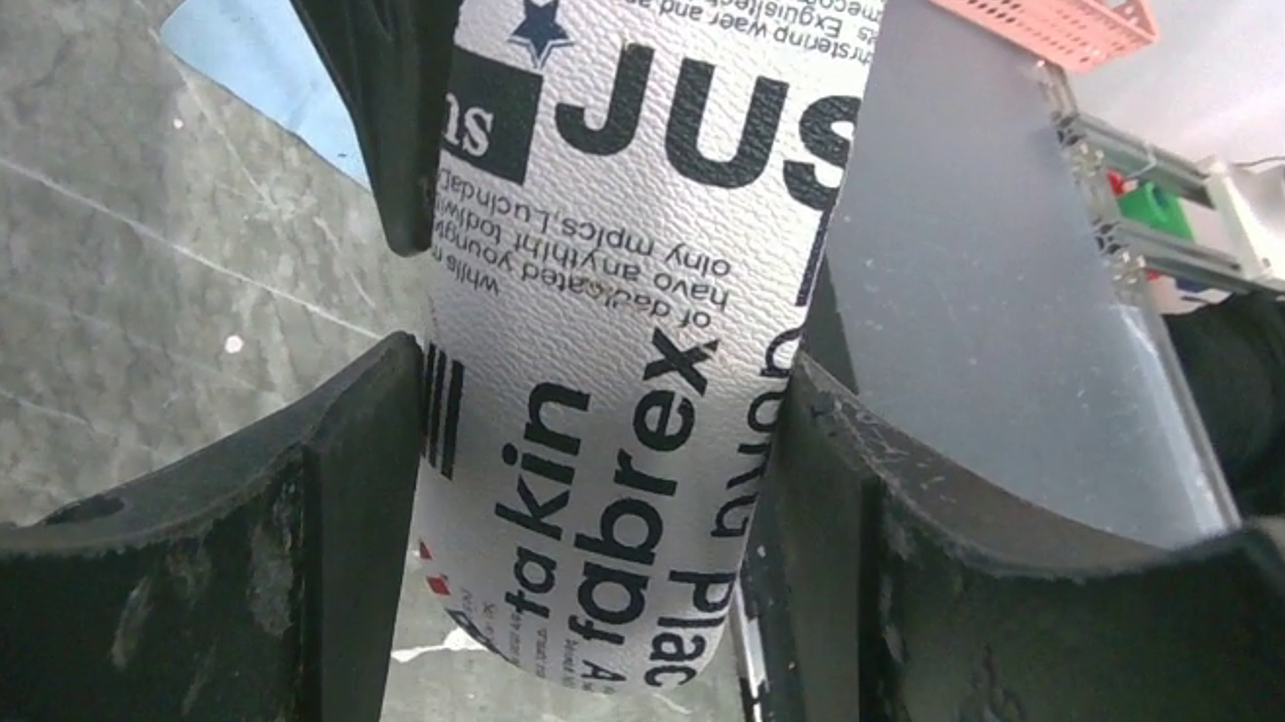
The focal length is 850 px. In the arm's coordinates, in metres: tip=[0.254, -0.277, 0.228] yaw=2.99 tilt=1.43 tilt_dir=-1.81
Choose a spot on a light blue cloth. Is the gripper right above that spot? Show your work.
Light blue cloth: pixel (235, 34)
Where the gripper would land: (603, 357)
Gap right in the picture ≈ -0.074 m
Gap up in the picture ≈ 0.214 m
Picture right, in the arm's axes = (cos(yaw), sin(yaw)) = (cos(2.99), sin(2.99)) = (-0.989, 0.151)
Picture up, in the arm's axes = (-sin(yaw), cos(yaw)) = (-0.151, -0.989)
Move = gap right · picture right + gap up · picture up = -0.074 · (-0.989, 0.151) + 0.214 · (-0.151, -0.989) = (0.041, -0.223) m
New position = tip + move = (0.254, -0.277) + (0.041, -0.223) = (0.295, -0.500) m
Distance to move = √(0.041² + (-0.223)²) = 0.227 m
Lined up (within 0.02 m)? 0.227 ≥ 0.02, so no
